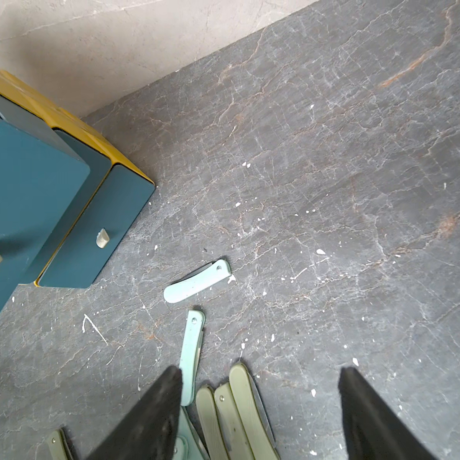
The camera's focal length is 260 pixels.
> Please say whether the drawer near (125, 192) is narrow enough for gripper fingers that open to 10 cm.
yep
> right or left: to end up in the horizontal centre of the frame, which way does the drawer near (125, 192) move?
right
